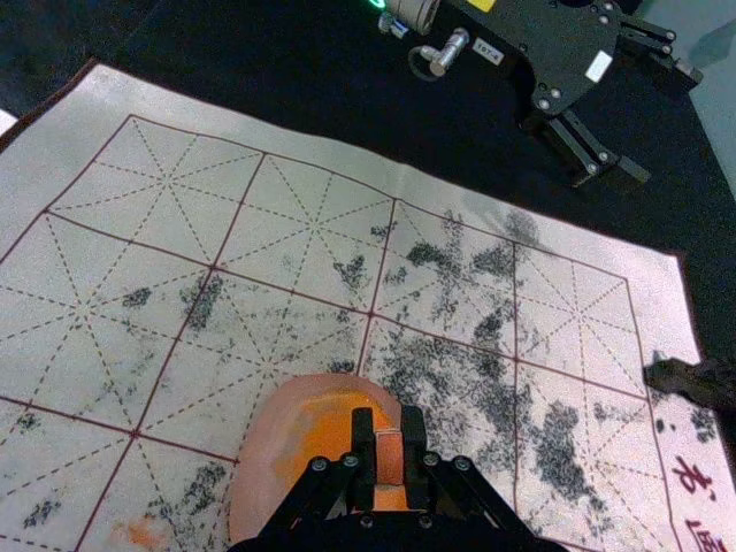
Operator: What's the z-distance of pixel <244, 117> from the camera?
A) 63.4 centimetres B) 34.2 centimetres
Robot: B) 34.2 centimetres
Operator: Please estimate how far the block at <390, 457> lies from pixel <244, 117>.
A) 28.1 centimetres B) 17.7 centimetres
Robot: A) 28.1 centimetres
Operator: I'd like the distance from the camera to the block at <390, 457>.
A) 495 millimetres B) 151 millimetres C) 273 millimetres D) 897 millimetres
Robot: B) 151 millimetres
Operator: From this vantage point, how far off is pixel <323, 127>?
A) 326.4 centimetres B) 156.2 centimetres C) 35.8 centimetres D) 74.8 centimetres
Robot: C) 35.8 centimetres
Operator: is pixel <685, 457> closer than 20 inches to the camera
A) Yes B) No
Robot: A) Yes
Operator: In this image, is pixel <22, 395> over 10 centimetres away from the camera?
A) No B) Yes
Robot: B) Yes
